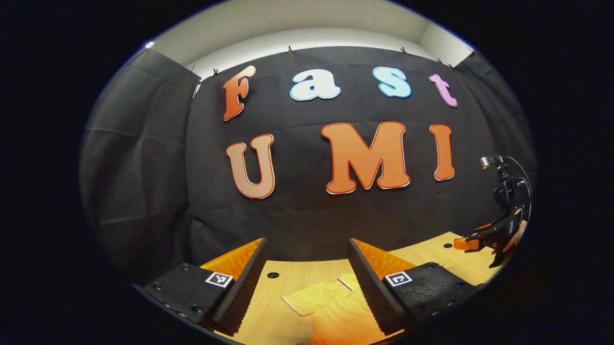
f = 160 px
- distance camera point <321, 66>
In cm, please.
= 63.1
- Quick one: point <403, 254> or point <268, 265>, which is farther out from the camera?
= point <268, 265>
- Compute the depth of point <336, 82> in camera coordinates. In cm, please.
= 62.2
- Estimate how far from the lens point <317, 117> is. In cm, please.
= 63.0
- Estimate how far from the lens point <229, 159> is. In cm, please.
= 68.8
